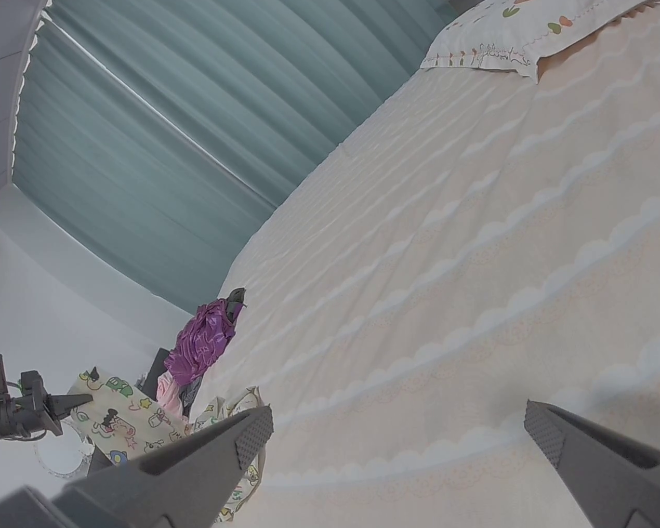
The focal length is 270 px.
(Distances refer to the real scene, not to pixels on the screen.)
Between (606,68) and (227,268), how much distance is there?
7.831 feet

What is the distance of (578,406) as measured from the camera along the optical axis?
89 millimetres

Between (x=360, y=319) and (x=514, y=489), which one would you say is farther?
(x=360, y=319)

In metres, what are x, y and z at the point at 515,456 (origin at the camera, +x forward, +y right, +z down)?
(0.102, 0.095, 0.105)

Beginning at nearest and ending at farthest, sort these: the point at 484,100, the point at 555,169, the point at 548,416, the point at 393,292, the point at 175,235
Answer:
the point at 548,416 < the point at 555,169 < the point at 393,292 < the point at 484,100 < the point at 175,235

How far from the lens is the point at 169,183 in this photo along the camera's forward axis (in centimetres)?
177.1

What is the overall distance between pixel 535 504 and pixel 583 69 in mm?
453

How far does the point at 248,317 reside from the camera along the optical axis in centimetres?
69.4

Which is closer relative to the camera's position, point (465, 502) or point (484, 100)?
point (465, 502)

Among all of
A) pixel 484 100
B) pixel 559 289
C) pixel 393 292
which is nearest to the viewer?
pixel 559 289

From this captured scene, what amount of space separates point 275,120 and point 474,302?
160.9 centimetres

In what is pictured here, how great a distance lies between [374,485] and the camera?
0.16 meters

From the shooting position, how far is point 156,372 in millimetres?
2137

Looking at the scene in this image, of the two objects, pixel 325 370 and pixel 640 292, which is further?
pixel 325 370

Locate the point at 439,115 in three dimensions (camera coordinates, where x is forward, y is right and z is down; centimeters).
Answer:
(46.3, 20.3, -29.7)

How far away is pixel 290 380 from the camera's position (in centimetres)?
34.9

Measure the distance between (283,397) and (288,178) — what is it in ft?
5.08

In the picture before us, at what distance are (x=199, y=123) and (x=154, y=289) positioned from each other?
1.68 meters

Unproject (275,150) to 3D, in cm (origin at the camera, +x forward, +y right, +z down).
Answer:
(159.4, -34.5, -68.0)

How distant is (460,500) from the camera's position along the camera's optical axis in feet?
0.36

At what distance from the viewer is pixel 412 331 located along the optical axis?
22.2 centimetres

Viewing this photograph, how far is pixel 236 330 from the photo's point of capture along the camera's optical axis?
0.73 meters

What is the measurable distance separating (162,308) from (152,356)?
18.18 inches
